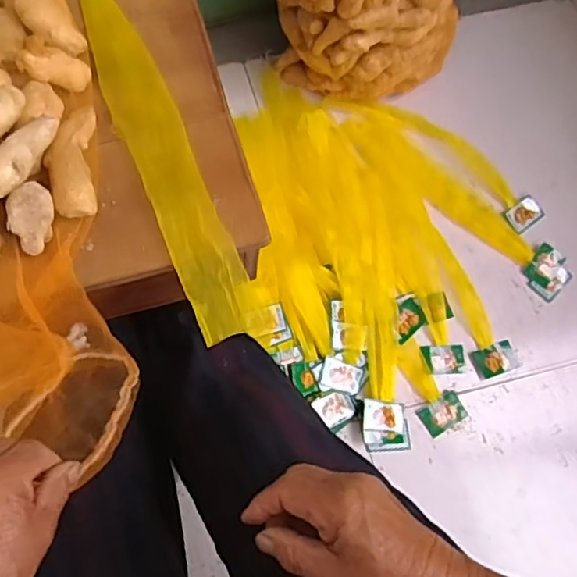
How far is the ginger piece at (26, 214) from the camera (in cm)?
44.1
